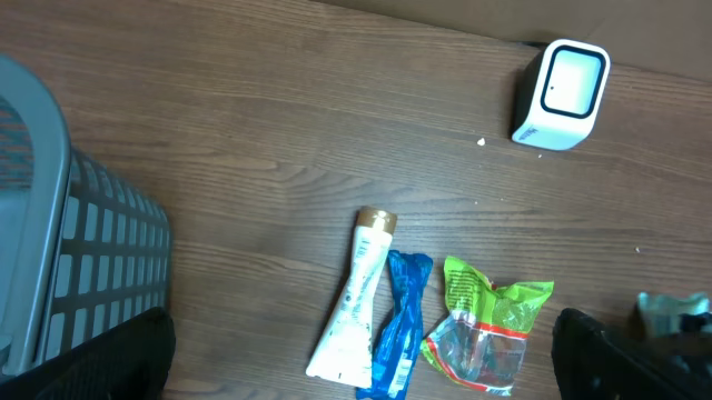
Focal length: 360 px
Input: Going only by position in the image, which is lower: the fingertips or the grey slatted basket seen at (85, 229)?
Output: The fingertips.
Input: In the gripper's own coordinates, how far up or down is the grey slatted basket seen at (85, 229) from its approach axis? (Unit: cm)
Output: Down: 5.3 centimeters.
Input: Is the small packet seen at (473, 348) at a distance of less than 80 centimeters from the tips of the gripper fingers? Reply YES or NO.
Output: YES.
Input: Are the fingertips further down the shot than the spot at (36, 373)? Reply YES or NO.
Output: NO.
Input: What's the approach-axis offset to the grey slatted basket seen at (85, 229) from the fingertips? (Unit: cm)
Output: 14.0 centimeters.
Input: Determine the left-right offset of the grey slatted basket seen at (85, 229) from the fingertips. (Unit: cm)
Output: Left: 18.6 centimeters.
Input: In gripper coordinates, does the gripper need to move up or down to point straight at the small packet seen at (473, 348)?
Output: Down.
